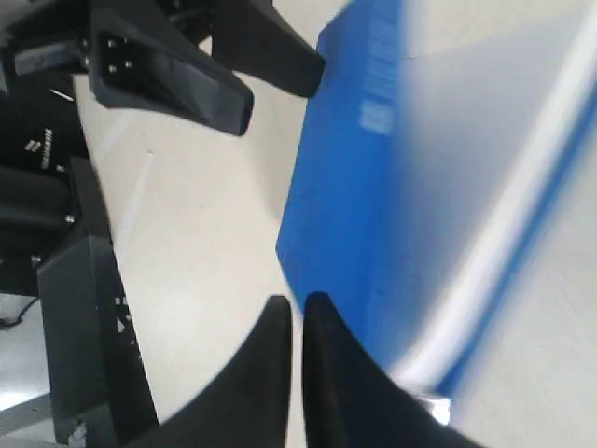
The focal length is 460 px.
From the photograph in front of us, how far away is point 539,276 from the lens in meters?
0.24

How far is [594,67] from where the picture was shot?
241mm

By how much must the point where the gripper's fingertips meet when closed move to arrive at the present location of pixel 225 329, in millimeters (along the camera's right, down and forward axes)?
(-56, 68, 243)

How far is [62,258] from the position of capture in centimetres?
48.0

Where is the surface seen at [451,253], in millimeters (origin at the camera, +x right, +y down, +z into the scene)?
(89, 29, 266)

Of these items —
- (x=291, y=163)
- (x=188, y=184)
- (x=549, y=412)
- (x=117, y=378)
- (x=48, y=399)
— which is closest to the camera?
(x=549, y=412)

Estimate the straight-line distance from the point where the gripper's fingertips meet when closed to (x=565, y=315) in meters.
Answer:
0.17

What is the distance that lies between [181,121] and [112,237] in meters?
0.14

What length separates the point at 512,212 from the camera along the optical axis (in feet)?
0.82

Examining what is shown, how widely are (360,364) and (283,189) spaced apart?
0.28 metres

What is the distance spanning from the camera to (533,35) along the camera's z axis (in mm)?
264

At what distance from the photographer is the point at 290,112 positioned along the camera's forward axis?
0.37 meters

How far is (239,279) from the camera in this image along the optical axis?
14.37 inches

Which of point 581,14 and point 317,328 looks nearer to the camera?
point 317,328

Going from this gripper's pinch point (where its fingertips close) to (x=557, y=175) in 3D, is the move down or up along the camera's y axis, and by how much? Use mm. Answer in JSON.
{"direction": "up", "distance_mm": 47}

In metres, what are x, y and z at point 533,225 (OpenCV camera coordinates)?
(0.125, 0.011, 0.245)

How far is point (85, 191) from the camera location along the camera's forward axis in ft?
1.62

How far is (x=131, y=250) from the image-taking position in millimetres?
460

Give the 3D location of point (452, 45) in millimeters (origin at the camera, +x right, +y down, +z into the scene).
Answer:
(99, -100, 294)

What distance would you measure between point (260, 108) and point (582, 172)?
0.24m

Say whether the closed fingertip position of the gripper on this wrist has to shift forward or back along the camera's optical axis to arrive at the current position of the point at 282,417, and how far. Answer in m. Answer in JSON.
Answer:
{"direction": "back", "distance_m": 0.051}

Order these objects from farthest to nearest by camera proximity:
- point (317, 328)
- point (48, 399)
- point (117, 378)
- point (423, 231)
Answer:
point (48, 399) → point (117, 378) → point (423, 231) → point (317, 328)

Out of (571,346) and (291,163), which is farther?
(291,163)

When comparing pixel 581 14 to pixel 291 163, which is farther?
pixel 291 163

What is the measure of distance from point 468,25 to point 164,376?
35.6cm

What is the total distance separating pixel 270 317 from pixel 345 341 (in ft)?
0.06

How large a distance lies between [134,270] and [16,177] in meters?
0.15
